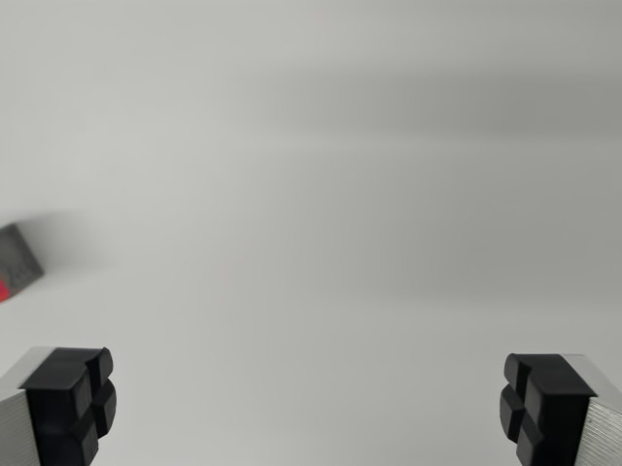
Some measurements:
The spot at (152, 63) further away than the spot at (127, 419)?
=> no
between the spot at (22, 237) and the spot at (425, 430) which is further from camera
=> the spot at (425, 430)
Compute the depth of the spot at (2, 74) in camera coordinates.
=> around 40.4 cm
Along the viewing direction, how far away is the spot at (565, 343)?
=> around 47.7 cm
